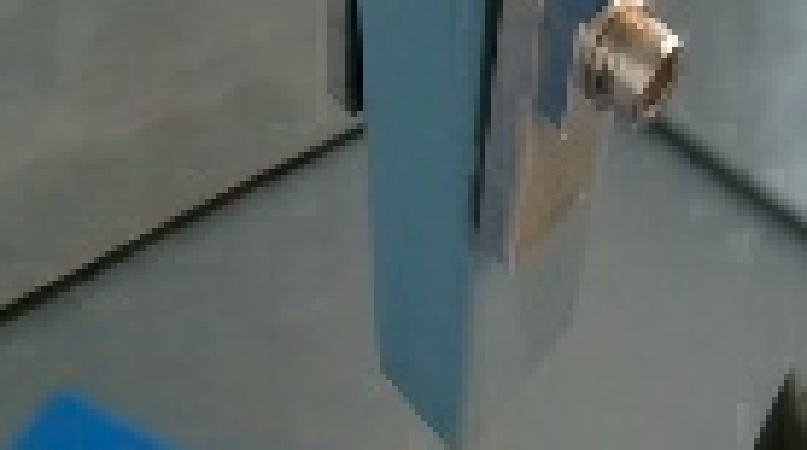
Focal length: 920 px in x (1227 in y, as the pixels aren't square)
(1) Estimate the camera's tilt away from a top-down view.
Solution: 58°
